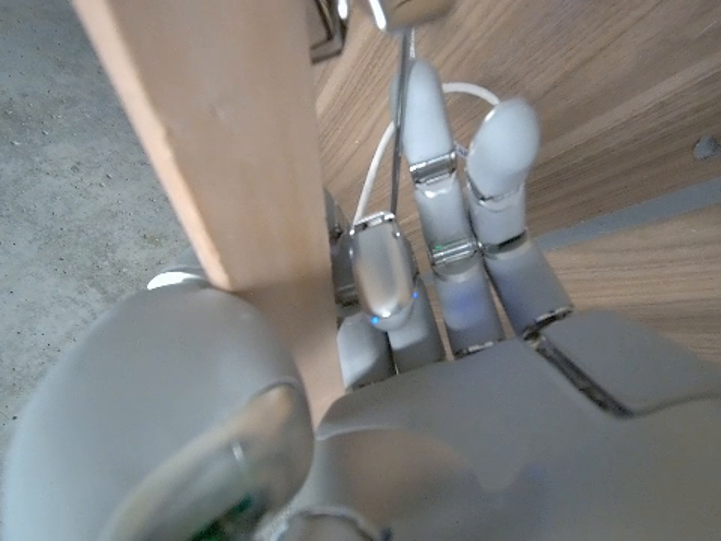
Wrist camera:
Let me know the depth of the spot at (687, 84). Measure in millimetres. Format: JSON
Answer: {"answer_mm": 204}
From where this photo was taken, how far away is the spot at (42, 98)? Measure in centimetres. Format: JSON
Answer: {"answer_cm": 58.6}
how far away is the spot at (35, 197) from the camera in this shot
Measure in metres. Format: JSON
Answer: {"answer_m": 0.561}
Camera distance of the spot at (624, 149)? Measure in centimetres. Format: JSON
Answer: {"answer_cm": 24.6}
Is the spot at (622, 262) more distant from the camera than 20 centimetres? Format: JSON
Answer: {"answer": true}
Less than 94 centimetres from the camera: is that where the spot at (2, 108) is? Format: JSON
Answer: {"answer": true}
